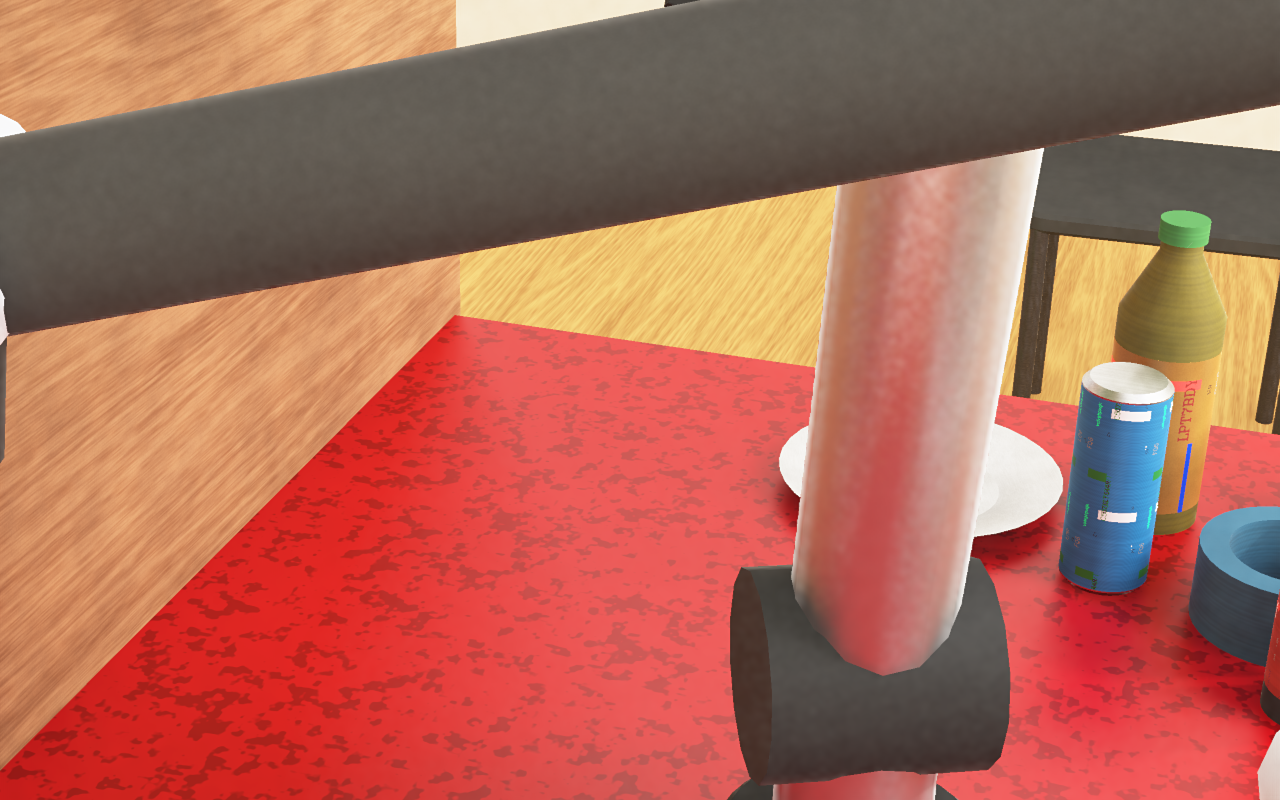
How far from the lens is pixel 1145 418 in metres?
1.196

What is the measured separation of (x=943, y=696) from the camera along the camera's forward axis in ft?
2.947

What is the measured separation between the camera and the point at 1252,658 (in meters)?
1.185

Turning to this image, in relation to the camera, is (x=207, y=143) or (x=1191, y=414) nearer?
(x=207, y=143)

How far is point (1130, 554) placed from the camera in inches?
48.63

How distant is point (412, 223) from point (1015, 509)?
0.779m

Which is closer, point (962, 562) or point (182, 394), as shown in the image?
point (962, 562)

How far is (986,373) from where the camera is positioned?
0.816 meters

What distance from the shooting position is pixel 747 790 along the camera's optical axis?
1.008 metres

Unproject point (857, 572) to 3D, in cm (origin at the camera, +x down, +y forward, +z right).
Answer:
(7.2, 86.4, 9.0)

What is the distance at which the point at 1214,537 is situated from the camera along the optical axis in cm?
122.0

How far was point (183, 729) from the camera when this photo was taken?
110.3cm

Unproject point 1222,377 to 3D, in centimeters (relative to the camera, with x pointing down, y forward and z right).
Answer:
(-3.9, 360.3, 100.9)

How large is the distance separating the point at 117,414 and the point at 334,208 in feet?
1.820

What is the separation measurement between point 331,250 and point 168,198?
0.164 feet

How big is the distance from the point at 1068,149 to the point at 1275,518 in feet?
6.847

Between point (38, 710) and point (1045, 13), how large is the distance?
2.367 ft

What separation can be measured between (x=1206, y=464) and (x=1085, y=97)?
34.27 inches

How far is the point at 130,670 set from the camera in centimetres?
115.3

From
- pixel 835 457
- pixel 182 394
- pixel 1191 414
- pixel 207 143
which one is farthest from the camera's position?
pixel 1191 414

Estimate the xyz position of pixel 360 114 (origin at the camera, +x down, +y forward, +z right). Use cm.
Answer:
(-8.4, 61.1, -8.2)

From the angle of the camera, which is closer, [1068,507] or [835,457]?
[835,457]

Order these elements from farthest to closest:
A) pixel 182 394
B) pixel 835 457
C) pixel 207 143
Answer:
pixel 182 394 → pixel 835 457 → pixel 207 143
